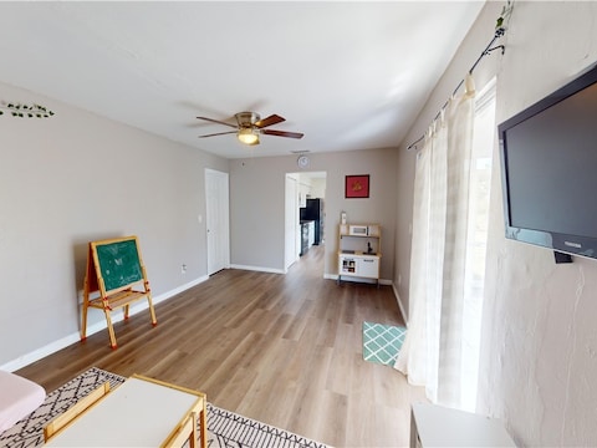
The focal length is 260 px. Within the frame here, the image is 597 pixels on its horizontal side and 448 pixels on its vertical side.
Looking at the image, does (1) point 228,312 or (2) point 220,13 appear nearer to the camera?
(2) point 220,13

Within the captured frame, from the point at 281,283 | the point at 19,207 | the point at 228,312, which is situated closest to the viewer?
the point at 19,207

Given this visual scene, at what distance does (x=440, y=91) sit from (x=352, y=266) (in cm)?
292

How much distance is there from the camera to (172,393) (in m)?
1.27

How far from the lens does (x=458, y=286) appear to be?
5.07ft

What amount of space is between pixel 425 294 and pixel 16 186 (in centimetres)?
347

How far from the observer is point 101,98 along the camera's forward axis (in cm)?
216

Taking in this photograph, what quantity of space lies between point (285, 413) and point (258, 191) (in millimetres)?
3934

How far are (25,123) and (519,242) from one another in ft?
11.2

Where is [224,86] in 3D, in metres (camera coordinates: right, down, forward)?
(-0.63, -1.13, 2.06)

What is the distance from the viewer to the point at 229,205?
5.24 metres

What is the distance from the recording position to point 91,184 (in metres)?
2.48

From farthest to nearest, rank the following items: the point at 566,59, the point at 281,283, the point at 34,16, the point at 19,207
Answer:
the point at 281,283, the point at 19,207, the point at 34,16, the point at 566,59

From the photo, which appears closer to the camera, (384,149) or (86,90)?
(86,90)

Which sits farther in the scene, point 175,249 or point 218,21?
point 175,249

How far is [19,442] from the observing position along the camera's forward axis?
1.33 metres

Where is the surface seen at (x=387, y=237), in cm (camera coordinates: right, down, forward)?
(146, 23, 471)

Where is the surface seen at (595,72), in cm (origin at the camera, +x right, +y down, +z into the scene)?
(65, -34, 68)

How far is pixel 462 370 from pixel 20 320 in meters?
3.35

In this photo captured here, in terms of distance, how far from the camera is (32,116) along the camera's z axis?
195 cm

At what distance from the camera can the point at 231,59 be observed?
170 cm

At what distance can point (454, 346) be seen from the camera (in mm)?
1567

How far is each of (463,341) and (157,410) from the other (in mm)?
1750
